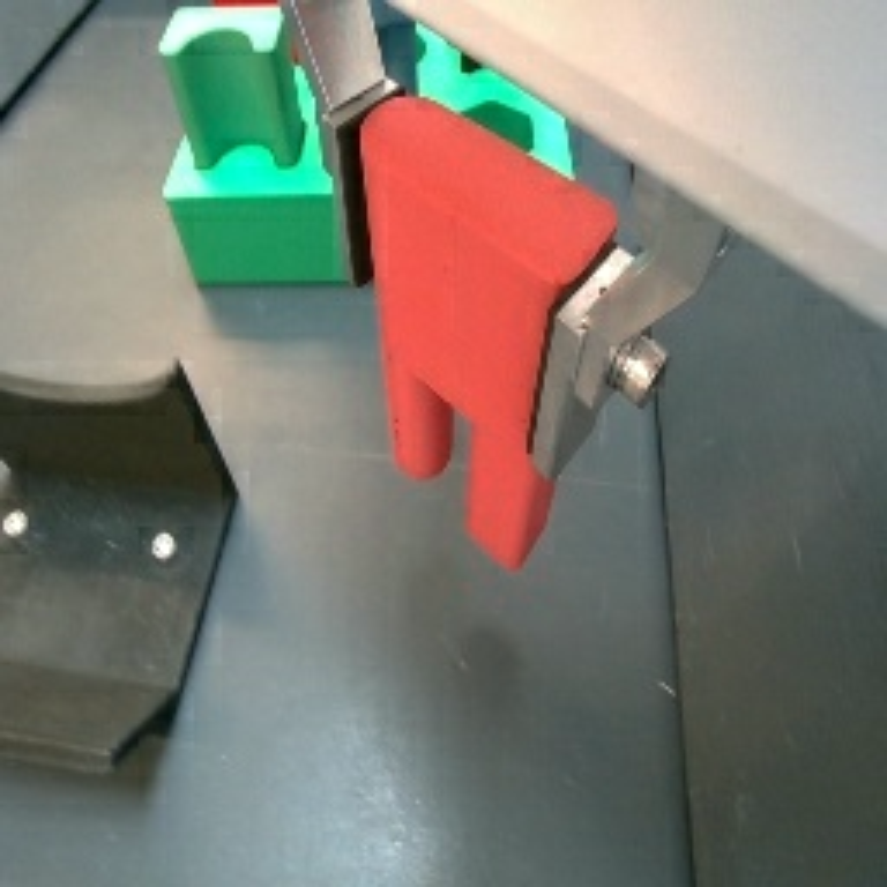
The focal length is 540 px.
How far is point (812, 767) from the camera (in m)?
0.173
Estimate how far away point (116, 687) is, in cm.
22.1
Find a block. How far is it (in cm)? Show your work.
Location: (230, 71)
Edges: (176, 98), (288, 76)
Span in pixels = √((288 - 176)² + (98 - 76)²) = 114 px
Actual span ≈ 6.0 cm
Depth = focal length × actual span / span in pixels = 540 × 6.0 / 114 = 28.4 cm
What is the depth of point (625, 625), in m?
0.237
